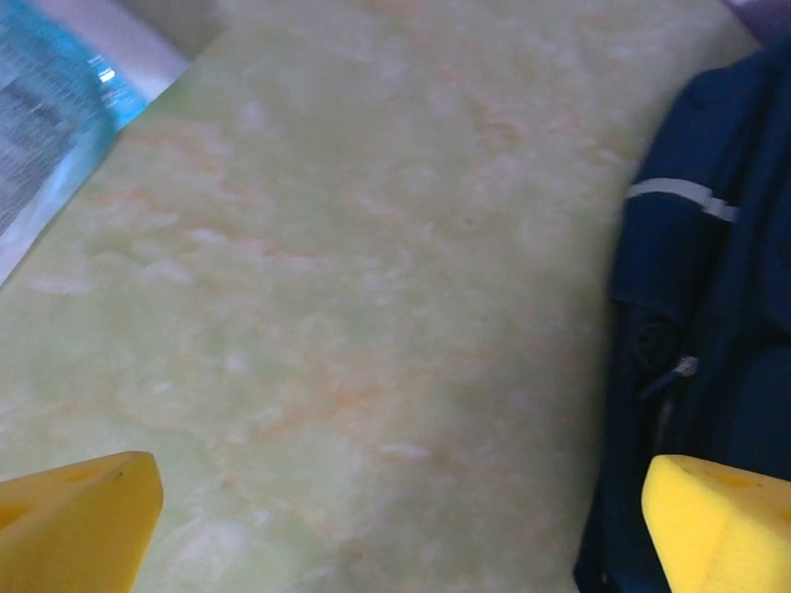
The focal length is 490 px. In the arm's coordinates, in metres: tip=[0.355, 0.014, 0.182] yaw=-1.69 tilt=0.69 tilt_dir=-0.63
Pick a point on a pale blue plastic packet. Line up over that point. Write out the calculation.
Pale blue plastic packet: pixel (50, 124)
Going straight down, the gripper lands at: (279, 375)
Offset right in the picture ~ -0.105 m
Offset up in the picture ~ 0.113 m
Picture right, in the arm's axes = (cos(yaw), sin(yaw)) = (cos(-1.69), sin(-1.69)) = (-0.119, -0.993)
Picture up, in the arm's axes = (-sin(yaw), cos(yaw)) = (0.993, -0.119)
Move = offset right * picture right + offset up * picture up = -0.105 * (-0.119, -0.993) + 0.113 * (0.993, -0.119) = (0.125, 0.091) m
Goal = tip + move = (0.355, 0.014) + (0.125, 0.091) = (0.480, 0.105) m
Length of the move = sqrt(0.125**2 + 0.091**2) = 0.155 m
Lined up before moving (within 0.02 m)? 0.155 >= 0.02, so no
